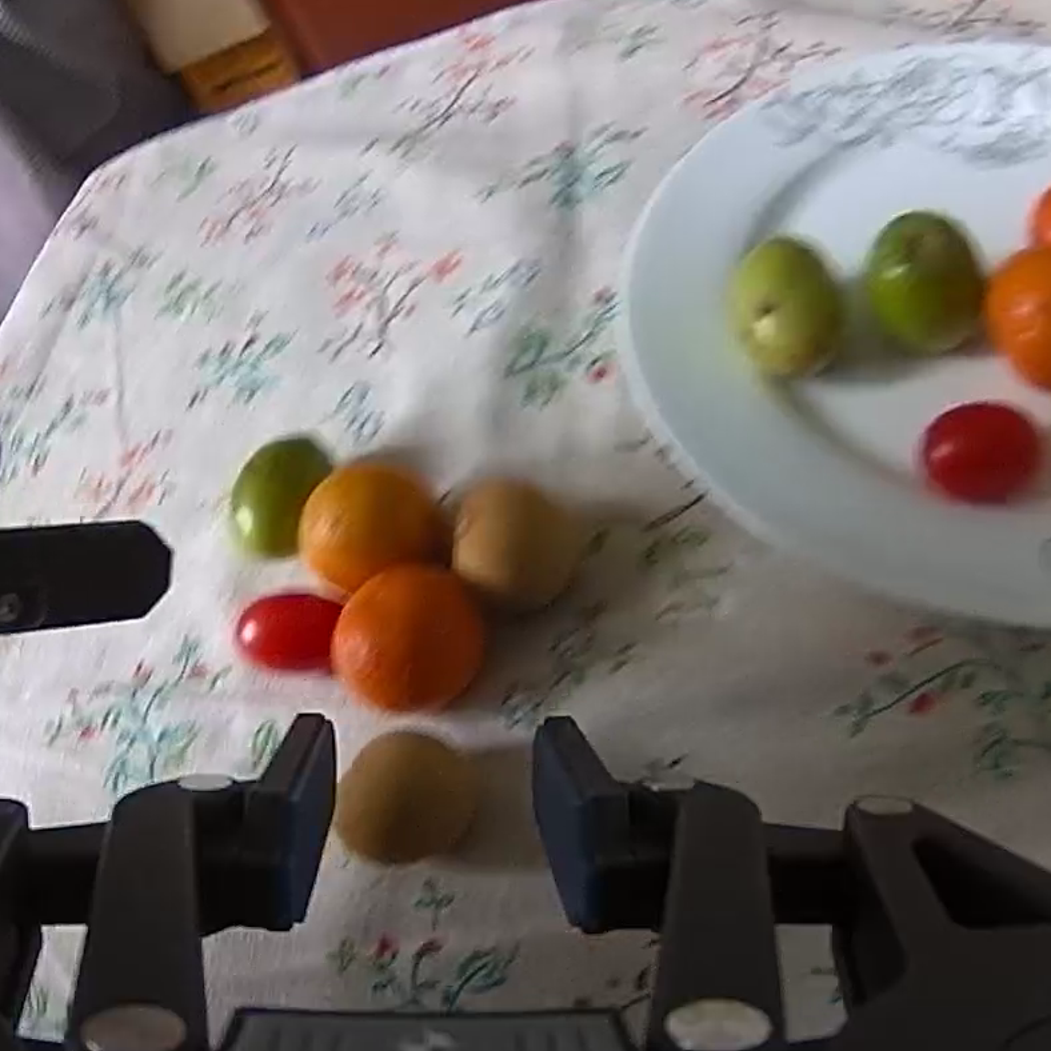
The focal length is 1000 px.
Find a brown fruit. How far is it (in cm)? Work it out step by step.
Pixel: (404, 795)
Endpoints: (391, 864), (423, 733)
Apparent span = √((423 - 391)² + (864 - 733)²) = 135 px
Physical span ≈ 2.7 cm
Distance = focal length · physical span / apparent span = 1000 · 2.7 / 135 = 20.0 cm
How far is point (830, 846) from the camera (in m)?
0.086
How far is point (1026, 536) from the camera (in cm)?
16.9
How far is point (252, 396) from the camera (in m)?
0.310
